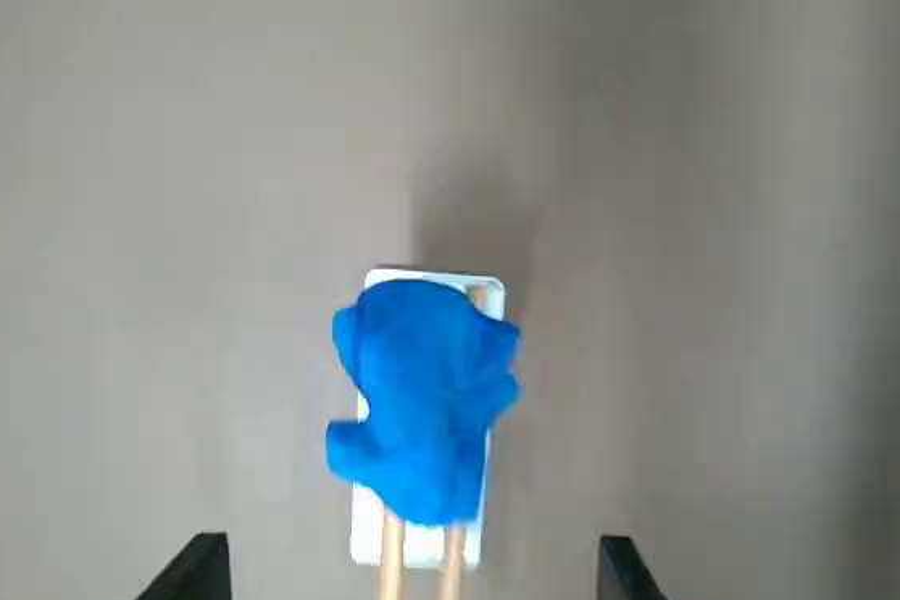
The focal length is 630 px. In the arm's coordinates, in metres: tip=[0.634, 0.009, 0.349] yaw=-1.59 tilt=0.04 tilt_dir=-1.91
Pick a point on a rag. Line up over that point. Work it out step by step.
Rag: at (421, 391)
Where the gripper would land: (429, 395)
Error right in the image ≈ -0.004 m
Error up in the image ≈ 0.003 m
Image right, in the arm's axes = (cos(yaw), sin(yaw)) = (cos(-1.59), sin(-1.59)) = (-0.019, -1.000)
Image up, in the arm's axes = (-sin(yaw), cos(yaw)) = (1.000, -0.019)
Move = error right × image right + error up × image up = -0.004 × (-0.019, -1.000) + 0.003 × (1.000, -0.019) = (0.003, 0.004) m
Target = tip + move = (0.634, 0.009) + (0.003, 0.004) = (0.637, 0.013) m
Length of the move = √(0.003² + 0.004²) = 0.005 m
Lined up already (within 0.02 m)? 0.005 < 0.02, so yes
